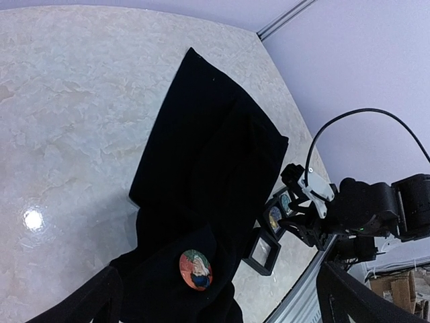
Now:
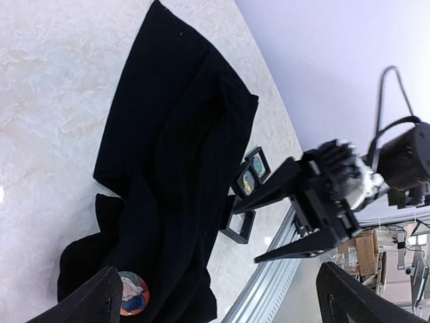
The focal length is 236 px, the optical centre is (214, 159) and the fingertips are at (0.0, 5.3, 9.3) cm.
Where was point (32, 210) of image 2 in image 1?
[69, 212]
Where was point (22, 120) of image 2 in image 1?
[70, 138]
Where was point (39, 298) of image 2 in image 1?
[59, 287]
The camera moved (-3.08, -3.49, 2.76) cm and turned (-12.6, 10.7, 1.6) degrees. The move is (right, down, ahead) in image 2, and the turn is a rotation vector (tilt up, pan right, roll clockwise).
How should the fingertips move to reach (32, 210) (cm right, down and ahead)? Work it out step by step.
In image 1: (69, 212)
Lens distortion: large, but it has little effect on this depth
Corrected for the turn = (69, 212) rotated by (12.6, -10.7, -1.6) degrees = (6, 168)
Parallax in y = 168 - 210 = -42 px
Pixels from centre = 168 - 159 = 9 px
Depth = (focal length * move down - pixels from centre * move ahead) / parallax = (236 * (-3.49) - 9 * 2.76) / (-42) = (-823.64 - 24.84) / (-42) = -848.48 / (-42) = 20.2 cm
Right of the camera ≈ -20.0 cm
Down from the camera ≈ 5.7 cm
From the fingertips = (right, down, depth) - fingertips = (-20.0, 5.7, 20.2) - (0.0, 5.3, 9.3) = (-20.0, 0.4, 10.9) cm
Would the fingertips close on that exact spot? no
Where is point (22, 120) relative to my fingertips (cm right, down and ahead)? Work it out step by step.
In image 1: (70, 138)
Lens distortion: too large to triangulate
Estimated depth ≈ 19.8 cm
Right of the camera ≈ -21.2 cm
Down from the camera ≈ -4.4 cm
From the fingertips = (right, down, depth) - fingertips = (-21.2, -4.4, 19.8) - (0.0, 5.3, 9.3) = (-21.2, -9.7, 10.5) cm
Would the fingertips close on that exact spot? no
